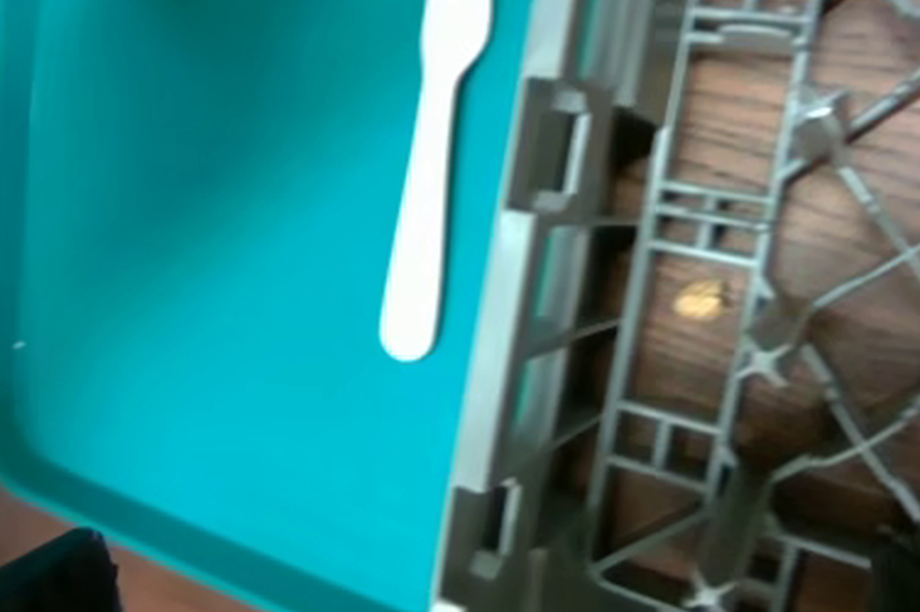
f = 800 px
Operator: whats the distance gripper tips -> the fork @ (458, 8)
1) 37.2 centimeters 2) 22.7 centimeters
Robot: 2
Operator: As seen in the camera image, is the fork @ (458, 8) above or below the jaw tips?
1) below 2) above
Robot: 2
